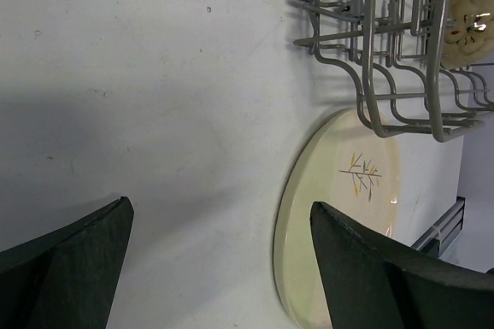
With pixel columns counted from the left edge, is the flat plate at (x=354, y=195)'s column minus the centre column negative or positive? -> positive
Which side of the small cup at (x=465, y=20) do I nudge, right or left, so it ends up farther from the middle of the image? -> left
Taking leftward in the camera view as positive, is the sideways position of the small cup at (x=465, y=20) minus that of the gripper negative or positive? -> negative
